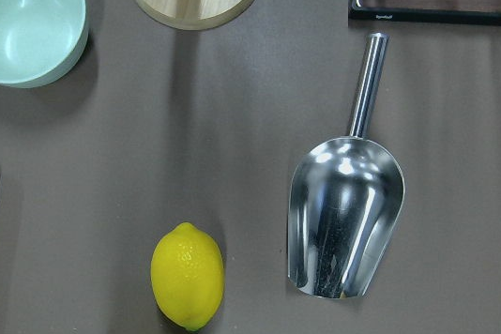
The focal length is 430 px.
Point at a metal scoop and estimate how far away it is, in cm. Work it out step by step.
Position in the image: (347, 191)
Edges: (311, 151), (403, 184)
Size in the image = √((403 - 311)² + (184 - 151)²) = 98 px
Physical size ≈ 8.4 cm
Depth = focal length · physical size / size in the image = 430 · 8.4 / 98 = 36.9 cm
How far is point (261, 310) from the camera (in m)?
0.410
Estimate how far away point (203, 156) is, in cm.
43.4
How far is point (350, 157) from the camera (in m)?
0.379
